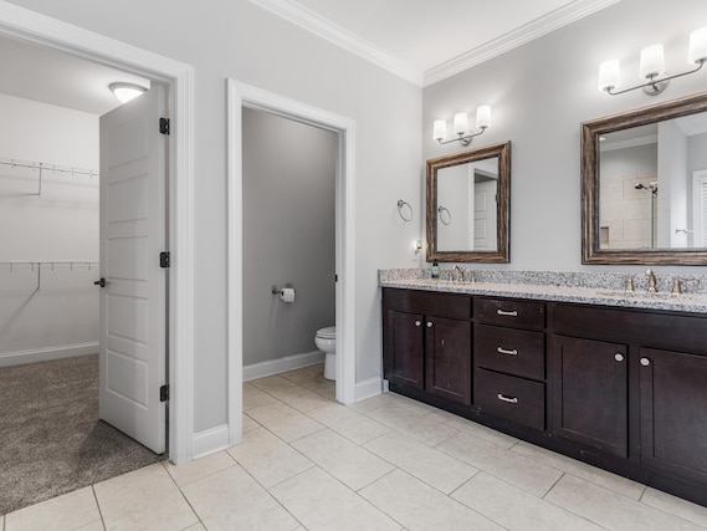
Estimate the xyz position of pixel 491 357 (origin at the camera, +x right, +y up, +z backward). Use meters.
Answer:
(0.86, -0.57, -2.36)

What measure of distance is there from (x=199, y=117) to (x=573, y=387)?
2479mm

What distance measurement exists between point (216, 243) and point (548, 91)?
2.42 m

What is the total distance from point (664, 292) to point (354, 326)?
1.92 meters

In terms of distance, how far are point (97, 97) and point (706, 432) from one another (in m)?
5.18

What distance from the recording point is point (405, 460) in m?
2.04

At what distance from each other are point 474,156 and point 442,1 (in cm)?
108

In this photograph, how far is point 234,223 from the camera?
2199mm

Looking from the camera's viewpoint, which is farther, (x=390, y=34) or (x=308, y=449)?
(x=390, y=34)

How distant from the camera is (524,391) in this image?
7.21 ft

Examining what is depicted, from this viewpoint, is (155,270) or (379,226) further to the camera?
(379,226)

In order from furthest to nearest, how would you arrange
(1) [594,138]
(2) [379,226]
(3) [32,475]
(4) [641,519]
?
(2) [379,226], (1) [594,138], (3) [32,475], (4) [641,519]

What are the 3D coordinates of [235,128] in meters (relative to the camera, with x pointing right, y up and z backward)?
(-0.68, 0.79, -2.20)

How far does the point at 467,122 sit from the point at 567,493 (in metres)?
2.56

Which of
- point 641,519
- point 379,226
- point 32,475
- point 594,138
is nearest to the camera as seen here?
point 641,519

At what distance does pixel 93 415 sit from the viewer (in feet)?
8.53

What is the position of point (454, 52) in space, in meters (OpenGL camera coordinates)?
(0.80, 1.70, -3.02)

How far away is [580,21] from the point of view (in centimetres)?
244

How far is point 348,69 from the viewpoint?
2.84 meters

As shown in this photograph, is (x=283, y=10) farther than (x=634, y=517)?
Yes

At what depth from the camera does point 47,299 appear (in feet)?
13.2

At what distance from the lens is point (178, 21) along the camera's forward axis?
78.7 inches

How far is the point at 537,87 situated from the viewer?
267 cm
